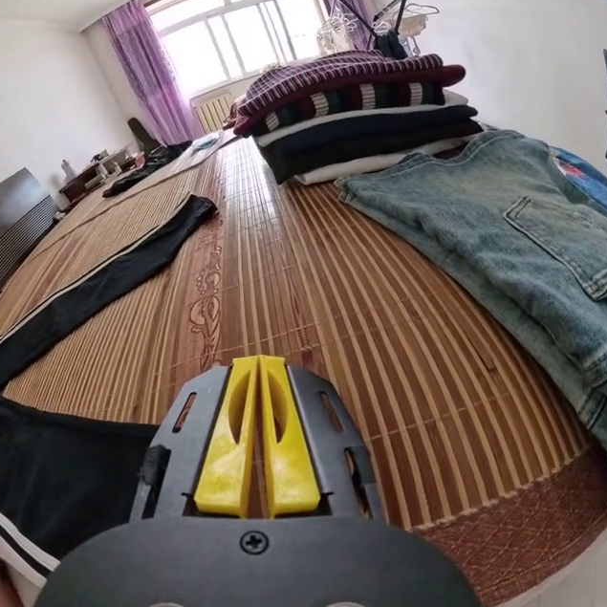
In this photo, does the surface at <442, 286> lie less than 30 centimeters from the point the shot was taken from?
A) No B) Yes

B

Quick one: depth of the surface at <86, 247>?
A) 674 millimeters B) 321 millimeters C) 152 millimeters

A

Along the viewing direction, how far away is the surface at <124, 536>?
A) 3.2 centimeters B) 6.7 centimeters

A

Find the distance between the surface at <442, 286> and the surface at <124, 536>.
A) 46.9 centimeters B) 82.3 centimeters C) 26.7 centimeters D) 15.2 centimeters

C

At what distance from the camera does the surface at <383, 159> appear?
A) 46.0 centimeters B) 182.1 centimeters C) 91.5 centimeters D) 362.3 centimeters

A

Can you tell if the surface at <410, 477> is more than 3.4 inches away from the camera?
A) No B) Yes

B

